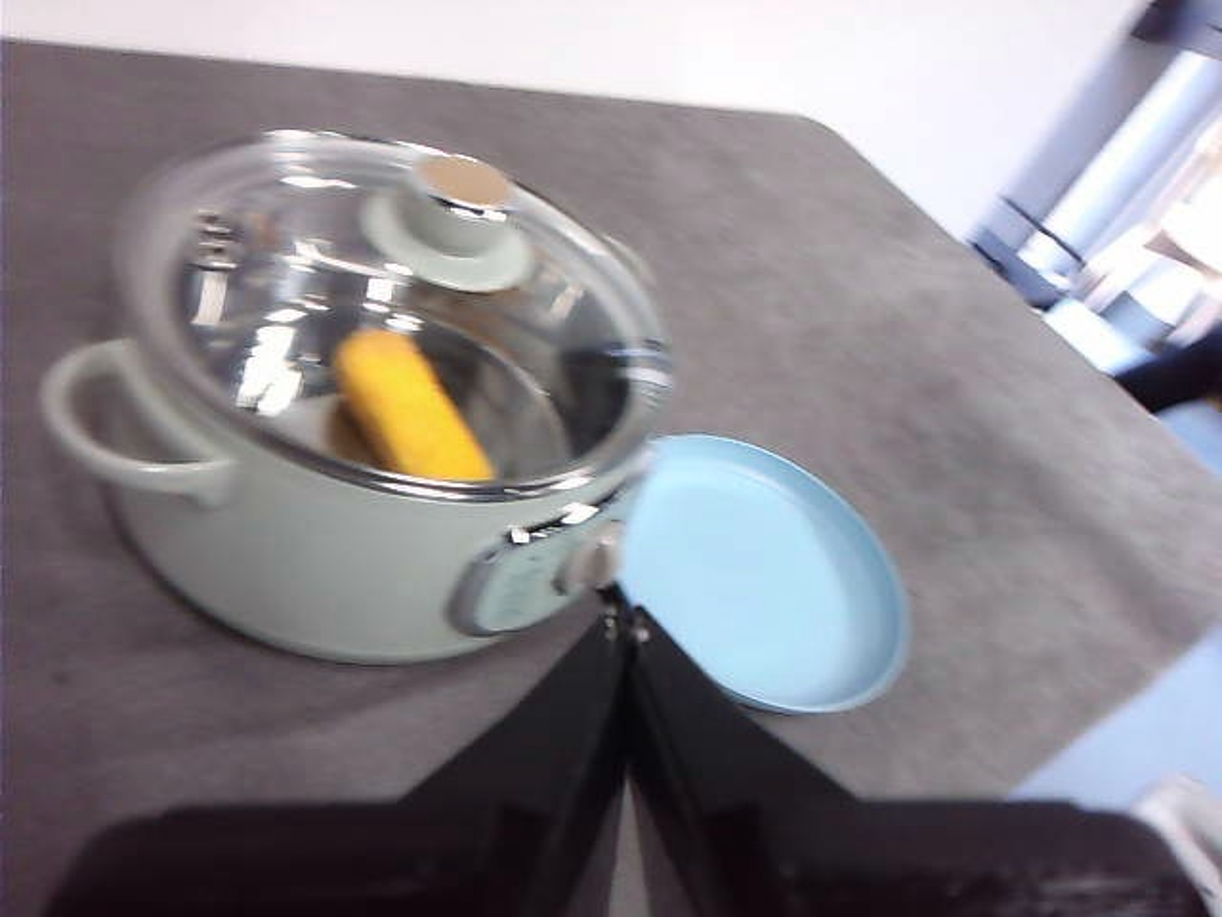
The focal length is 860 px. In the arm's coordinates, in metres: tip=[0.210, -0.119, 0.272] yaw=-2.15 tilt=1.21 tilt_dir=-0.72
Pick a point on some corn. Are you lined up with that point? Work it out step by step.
Corn: pixel (411, 404)
Spot straight below the gripper: below the picture
Error right in the picture ≈ -0.044 m
Error up in the picture ≈ 0.246 m
Picture right, in the arm's axes = (cos(yaw), sin(yaw)) = (cos(-2.15), sin(-2.15)) = (-0.547, -0.837)
Picture up, in the arm's axes = (-sin(yaw), cos(yaw)) = (0.837, -0.547)
Move = error right × picture right + error up × picture up = -0.044 × (-0.547, -0.837) + 0.246 × (0.837, -0.547) = (0.230, -0.098) m
Goal = tip + move = (0.210, -0.119) + (0.230, -0.098) = (0.440, -0.217) m
Distance to move = √(0.230² + (-0.098)²) = 0.250 m
Lined up (within 0.02 m)? 0.250 ≥ 0.02, so no
